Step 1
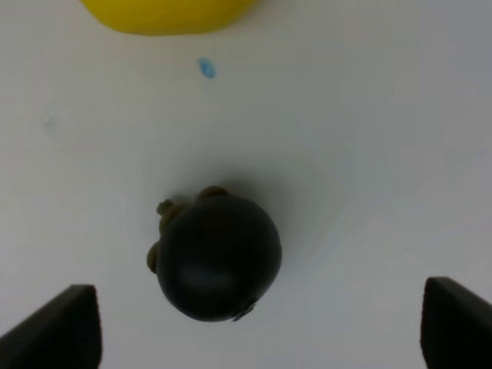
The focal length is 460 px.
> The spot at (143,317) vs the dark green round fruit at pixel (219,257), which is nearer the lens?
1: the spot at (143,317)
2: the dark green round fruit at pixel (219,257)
2: the dark green round fruit at pixel (219,257)
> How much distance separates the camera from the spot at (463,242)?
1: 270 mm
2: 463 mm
1: 270 mm
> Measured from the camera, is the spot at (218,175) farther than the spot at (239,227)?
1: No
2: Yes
2: Yes
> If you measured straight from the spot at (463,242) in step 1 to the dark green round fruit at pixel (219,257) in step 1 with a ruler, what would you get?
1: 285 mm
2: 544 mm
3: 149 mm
3: 149 mm
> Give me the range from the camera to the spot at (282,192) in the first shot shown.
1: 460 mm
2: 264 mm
2: 264 mm
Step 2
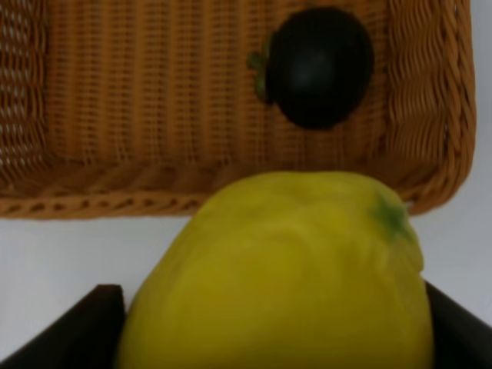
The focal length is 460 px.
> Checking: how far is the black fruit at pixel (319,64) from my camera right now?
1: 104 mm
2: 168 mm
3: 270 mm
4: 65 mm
3: 270 mm
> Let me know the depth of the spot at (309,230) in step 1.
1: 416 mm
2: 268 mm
2: 268 mm
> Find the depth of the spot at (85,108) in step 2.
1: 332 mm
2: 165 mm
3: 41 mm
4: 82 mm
1: 332 mm
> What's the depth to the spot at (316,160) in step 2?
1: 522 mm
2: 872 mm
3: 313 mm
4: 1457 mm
3: 313 mm
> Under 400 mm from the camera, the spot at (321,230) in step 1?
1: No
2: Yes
2: Yes
